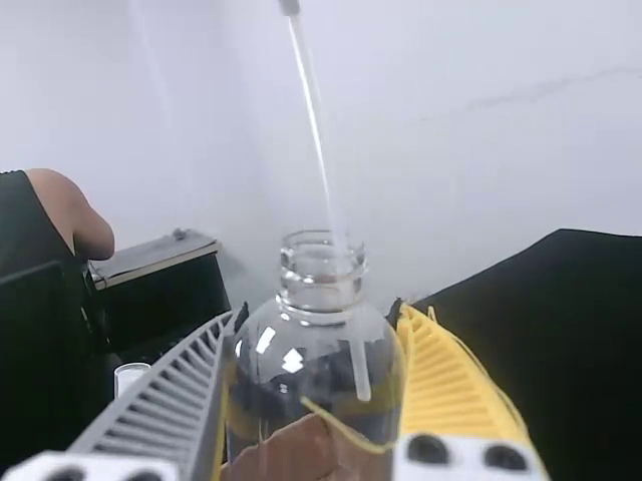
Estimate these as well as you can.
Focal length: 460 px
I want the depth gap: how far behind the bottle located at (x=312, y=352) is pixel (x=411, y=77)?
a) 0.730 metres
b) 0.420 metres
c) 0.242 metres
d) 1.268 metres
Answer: a) 0.730 metres
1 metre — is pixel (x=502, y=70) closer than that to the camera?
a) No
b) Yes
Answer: b) Yes
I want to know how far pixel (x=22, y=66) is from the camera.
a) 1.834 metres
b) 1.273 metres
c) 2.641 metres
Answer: b) 1.273 metres
